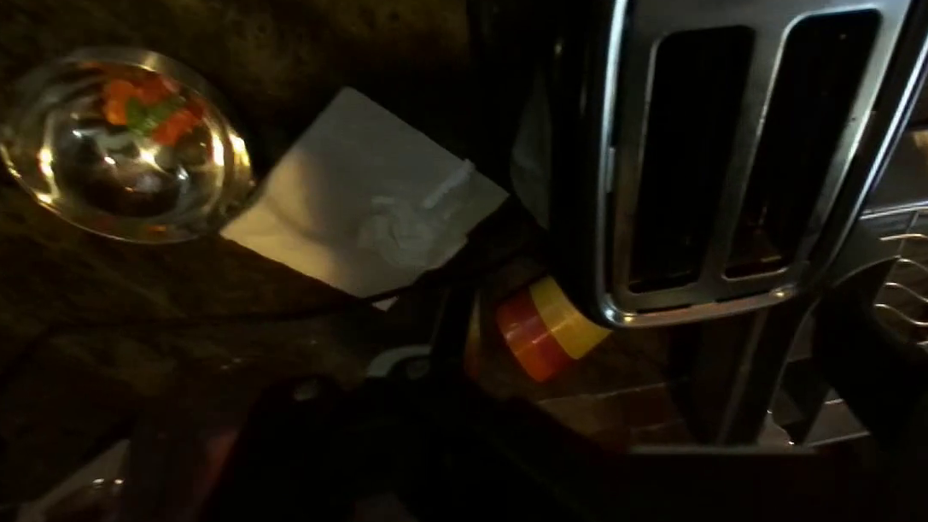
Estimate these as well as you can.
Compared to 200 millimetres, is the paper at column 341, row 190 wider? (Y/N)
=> N.
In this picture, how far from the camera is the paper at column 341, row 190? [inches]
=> 17.6 inches.
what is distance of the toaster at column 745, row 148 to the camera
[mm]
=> 260 millimetres.
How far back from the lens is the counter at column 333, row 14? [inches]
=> 14.4 inches.
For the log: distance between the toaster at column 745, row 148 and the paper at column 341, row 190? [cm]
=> 29.0 centimetres.
